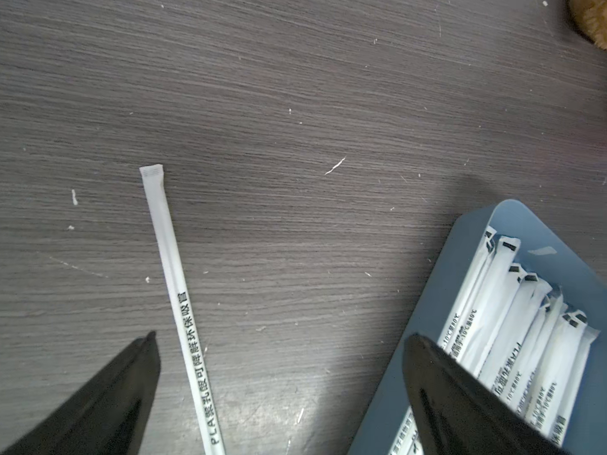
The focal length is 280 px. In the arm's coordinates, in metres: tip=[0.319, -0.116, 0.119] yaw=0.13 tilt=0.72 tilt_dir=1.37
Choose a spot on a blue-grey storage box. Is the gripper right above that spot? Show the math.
Blue-grey storage box: at (598, 422)
Spot straight below the gripper: (232, 307)
Offset right in the picture ≈ 0.299 m
Offset up in the picture ≈ -0.094 m
Picture right, in the arm's axes = (cos(yaw), sin(yaw)) = (cos(0.13), sin(0.13)) = (0.992, 0.130)
Picture up, in the arm's axes = (-sin(yaw), cos(yaw)) = (-0.130, 0.992)
Move = offset right * picture right + offset up * picture up = 0.299 * (0.992, 0.130) + (-0.094) * (-0.130, 0.992) = (0.309, -0.054) m
Goal = tip + move = (0.319, -0.116) + (0.309, -0.054) = (0.628, -0.170) m
Distance to move = sqrt(0.309^2 + (-0.054)^2) = 0.314 m
Lined up (within 0.02 m)? 0.314 >= 0.02, so no
